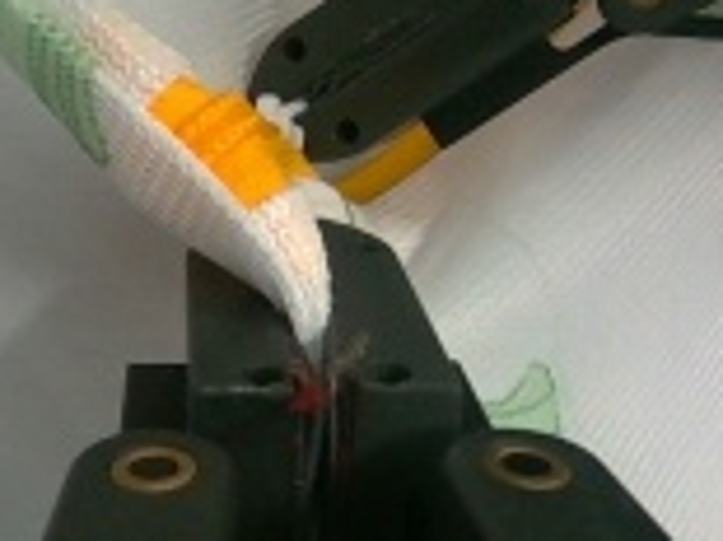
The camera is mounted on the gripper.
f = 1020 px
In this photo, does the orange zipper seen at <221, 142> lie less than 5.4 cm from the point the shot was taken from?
no
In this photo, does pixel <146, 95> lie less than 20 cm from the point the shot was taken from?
yes
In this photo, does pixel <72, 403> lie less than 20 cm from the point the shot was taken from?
yes
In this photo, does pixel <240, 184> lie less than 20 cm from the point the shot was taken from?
yes
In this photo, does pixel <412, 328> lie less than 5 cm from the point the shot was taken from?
no
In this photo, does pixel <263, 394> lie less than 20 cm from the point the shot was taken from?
yes
